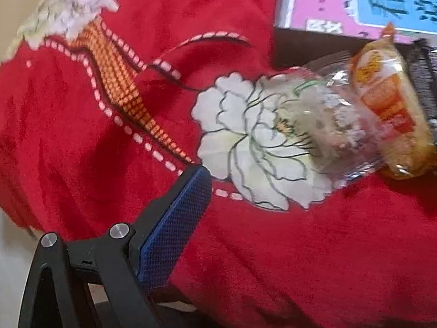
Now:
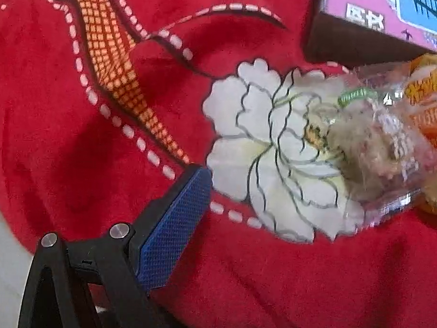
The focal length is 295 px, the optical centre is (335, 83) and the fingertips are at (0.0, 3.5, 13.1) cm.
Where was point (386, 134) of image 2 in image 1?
[328, 109]
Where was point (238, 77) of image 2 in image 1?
[217, 87]
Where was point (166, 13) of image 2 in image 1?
[159, 48]
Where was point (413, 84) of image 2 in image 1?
[360, 69]
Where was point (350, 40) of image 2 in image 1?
[311, 48]
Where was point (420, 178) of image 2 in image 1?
[376, 147]
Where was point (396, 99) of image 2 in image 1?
[340, 82]
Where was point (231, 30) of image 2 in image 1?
[208, 53]
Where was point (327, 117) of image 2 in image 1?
[293, 110]
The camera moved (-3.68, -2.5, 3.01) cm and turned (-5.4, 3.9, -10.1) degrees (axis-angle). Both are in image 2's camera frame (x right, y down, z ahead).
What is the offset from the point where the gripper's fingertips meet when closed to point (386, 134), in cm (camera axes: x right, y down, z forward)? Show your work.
Same point in image 1: (328, 109)
Lens distortion: small
Corrected for the turn = (328, 109) rotated by (5.4, -3.9, 10.1) degrees = (306, 78)
Shift in x = 306 - 386 = -80 px
Pixels from centre = 306 - 335 = -29 px
Depth = (focal length · move right - pixels from centre · move ahead) / shift = (295 · (-3.68) - (-29) · 3.01) / (-80) = (-1085.6 - (-87.29)) / (-80) = -998.31 / (-80) = 12.5 cm
Right of the camera = (x - centre x) · depth / focal length = (386 - 335) · 12.5 / 295 = 2.2 cm
Down from the camera = (y - centre y) · depth / focal length = (134 - 83) · 12.5 / 295 = 2.2 cm
From the fingertips = (right, down, depth) - fingertips = (2.2, 2.2, 12.5) - (0.0, 3.5, 13.1) = (2.2, -1.3, -0.6) cm
Between the fingers? maybe
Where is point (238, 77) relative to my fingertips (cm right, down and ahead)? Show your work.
Same point in image 1: (217, 87)
Lens distortion: too large to triangulate
Estimated depth ≈ 14.1 cm
Right of the camera ≈ -4.8 cm
Down from the camera ≈ -0.3 cm
From the fingertips = (right, down, depth) - fingertips = (-4.8, -0.3, 14.1) - (0.0, 3.5, 13.1) = (-4.8, -3.8, 1.0) cm
Between the fingers? no
